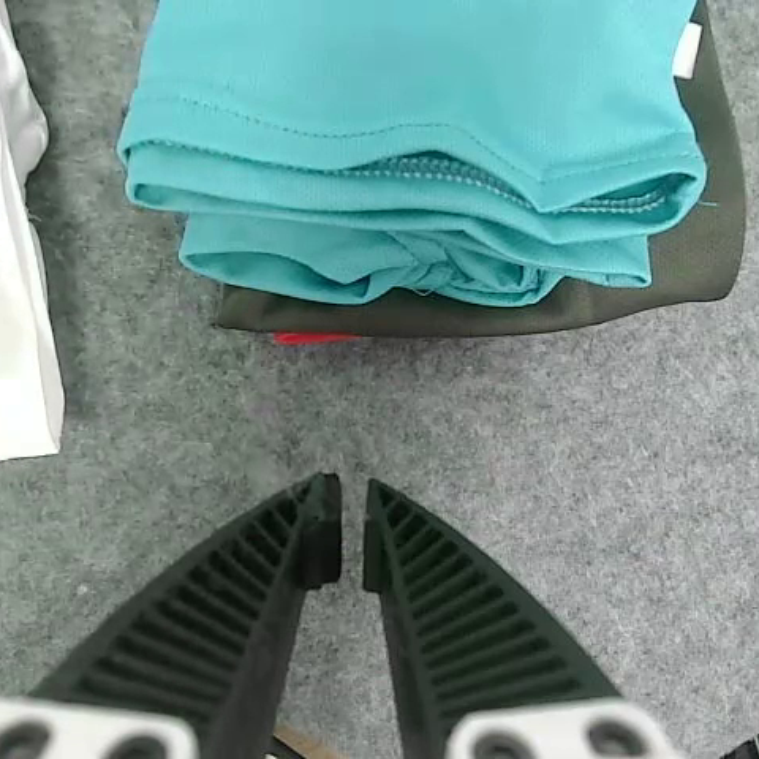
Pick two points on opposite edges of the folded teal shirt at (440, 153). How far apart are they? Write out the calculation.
True span ≈ 14.3 cm
Edges: (119, 153), (701, 153)
Span in pixels = 701 − 119 = 582 px
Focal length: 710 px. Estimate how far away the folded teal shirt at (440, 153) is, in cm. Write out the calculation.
Distance = focal length × true span / span in pixels = 710 × 14.3 / 582 = 17.4 cm
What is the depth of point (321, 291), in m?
0.19
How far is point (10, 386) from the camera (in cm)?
19.8
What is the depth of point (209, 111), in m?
0.17
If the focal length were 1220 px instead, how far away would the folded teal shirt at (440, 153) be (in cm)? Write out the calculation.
Distance = focal length × true span / span in pixels = 1220 × 14.3 / 582 = 30.0 cm
